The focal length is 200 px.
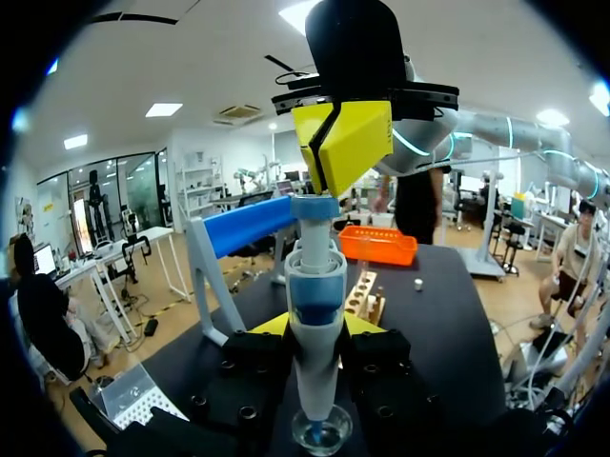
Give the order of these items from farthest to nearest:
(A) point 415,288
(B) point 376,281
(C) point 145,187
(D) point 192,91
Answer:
(C) point 145,187
(D) point 192,91
(B) point 376,281
(A) point 415,288

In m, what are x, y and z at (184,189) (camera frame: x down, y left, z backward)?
(-1.047, 2.852, -3.719)

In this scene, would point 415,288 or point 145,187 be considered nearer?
point 415,288

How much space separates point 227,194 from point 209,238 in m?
5.431

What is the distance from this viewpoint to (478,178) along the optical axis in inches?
154.10

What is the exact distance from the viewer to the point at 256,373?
0.076 m

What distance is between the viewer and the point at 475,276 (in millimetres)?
1795

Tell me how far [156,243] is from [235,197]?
71.42 inches

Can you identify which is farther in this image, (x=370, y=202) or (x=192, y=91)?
(x=370, y=202)

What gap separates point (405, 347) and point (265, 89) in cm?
376.9

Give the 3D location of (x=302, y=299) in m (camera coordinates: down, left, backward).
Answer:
(0.030, 0.005, -0.093)

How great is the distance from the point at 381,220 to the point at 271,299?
3.616 meters

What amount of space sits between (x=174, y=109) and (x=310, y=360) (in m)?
4.230

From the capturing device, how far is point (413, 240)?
2.440 ft

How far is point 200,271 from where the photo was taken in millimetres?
307

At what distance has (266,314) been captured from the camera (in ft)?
1.530

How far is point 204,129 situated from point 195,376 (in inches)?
219.64

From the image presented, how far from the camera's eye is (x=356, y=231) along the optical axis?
858 millimetres

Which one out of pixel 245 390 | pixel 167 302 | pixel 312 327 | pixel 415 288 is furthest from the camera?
pixel 167 302

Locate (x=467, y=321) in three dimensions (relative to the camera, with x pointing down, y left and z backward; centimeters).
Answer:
(20.6, -37.7, -35.9)

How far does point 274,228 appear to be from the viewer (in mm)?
427

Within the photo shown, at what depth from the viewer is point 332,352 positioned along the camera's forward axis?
0.108m

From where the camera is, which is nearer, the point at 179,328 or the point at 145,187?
the point at 179,328
